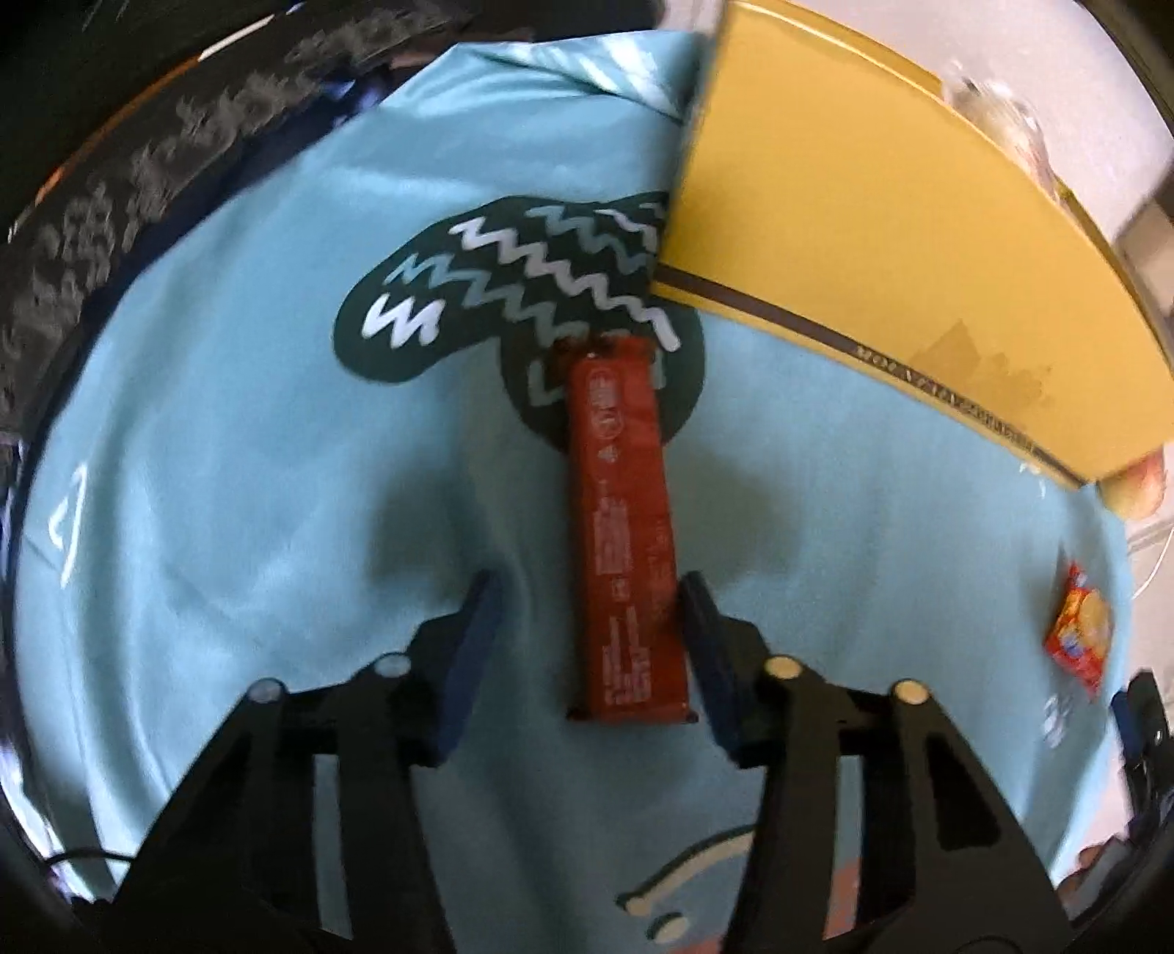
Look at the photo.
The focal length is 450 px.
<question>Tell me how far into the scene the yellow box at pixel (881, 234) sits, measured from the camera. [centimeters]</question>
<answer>about 10.9 centimeters</answer>
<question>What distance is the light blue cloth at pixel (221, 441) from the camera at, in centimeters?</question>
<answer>about 13.4 centimeters</answer>
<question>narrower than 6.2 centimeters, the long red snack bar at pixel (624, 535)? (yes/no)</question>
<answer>yes</answer>
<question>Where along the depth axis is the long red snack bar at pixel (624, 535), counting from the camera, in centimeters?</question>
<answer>about 12.0 centimeters</answer>
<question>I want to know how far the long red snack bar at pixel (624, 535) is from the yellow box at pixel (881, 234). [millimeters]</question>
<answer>about 128 millimeters</answer>
